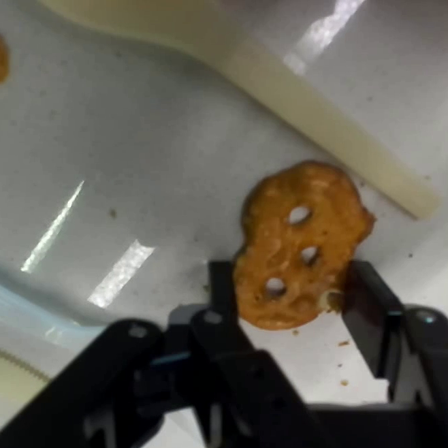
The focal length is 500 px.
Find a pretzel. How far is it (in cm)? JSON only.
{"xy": [312, 186], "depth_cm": 15.1}
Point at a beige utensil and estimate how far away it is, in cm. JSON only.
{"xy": [182, 24], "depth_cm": 13.2}
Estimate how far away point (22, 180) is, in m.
0.151
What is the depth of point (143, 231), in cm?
16.1
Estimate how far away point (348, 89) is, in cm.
14.3
